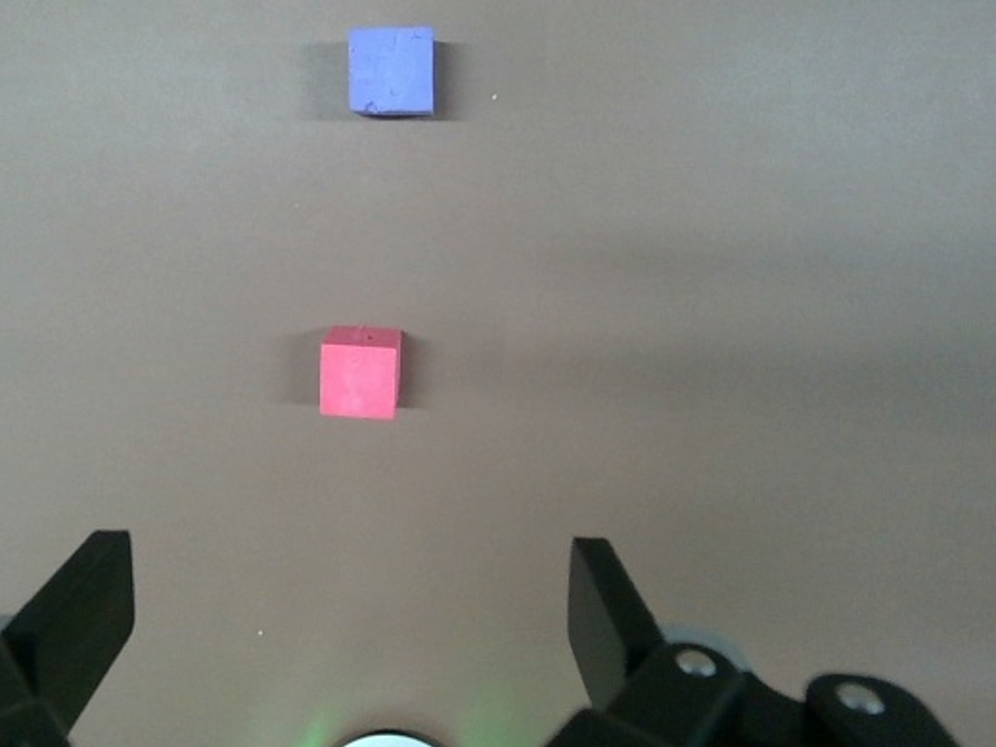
How deep is the block at (389, 56) relative to the fingertips, in the gripper's pointing direction? (in millimeters) A rough figure will do. Write numbers in words.
Answer: Three hundred ninety millimetres.
Up-down offset from the TCP line to the block at (389, 56), per the wrist camera? (in millimeters) A rough figure will do. Write numbers in words.
Answer: Two hundred four millimetres up.
